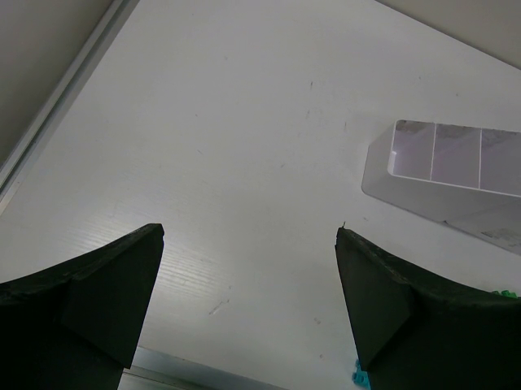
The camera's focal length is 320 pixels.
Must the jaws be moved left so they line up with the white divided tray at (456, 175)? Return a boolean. false
